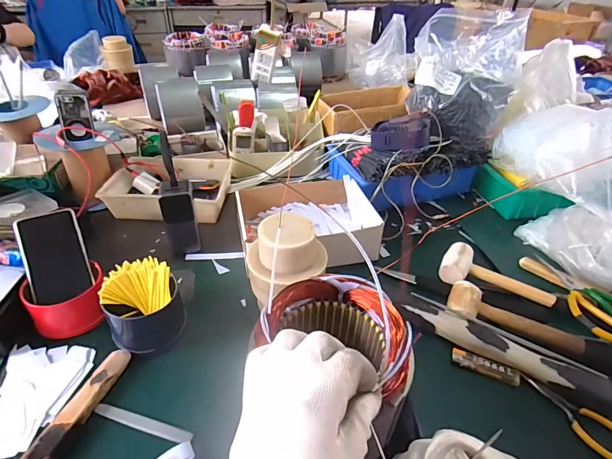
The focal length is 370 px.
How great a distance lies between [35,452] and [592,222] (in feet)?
2.958

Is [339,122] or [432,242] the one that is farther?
[339,122]

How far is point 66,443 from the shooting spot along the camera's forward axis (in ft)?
1.339

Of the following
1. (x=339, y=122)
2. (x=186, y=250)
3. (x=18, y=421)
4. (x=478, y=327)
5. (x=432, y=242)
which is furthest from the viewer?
(x=339, y=122)

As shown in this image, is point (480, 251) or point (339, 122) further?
point (339, 122)

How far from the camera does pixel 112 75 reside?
1.311m

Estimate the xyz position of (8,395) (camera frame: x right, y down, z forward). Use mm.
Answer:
(-364, 203, 456)

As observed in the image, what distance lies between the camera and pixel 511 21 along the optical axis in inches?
30.17

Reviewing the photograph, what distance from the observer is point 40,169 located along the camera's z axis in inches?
31.17

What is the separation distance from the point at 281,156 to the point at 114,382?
579 mm

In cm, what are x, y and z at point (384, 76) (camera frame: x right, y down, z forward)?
(28.3, -54.9, 134.8)

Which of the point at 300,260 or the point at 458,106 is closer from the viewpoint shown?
the point at 300,260

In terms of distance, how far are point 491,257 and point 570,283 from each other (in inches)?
4.87

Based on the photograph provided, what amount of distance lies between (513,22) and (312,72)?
663mm

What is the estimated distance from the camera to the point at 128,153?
900 mm

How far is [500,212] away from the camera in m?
0.809

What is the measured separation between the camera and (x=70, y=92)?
0.719m

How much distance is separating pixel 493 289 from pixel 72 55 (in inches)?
63.81

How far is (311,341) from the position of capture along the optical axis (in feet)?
0.875

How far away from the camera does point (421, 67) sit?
838 mm

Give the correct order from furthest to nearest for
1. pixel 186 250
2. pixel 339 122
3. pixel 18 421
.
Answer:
1. pixel 339 122
2. pixel 186 250
3. pixel 18 421

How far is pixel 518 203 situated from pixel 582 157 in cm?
15.9

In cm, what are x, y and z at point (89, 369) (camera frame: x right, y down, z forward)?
(-28.5, 18.5, 49.0)
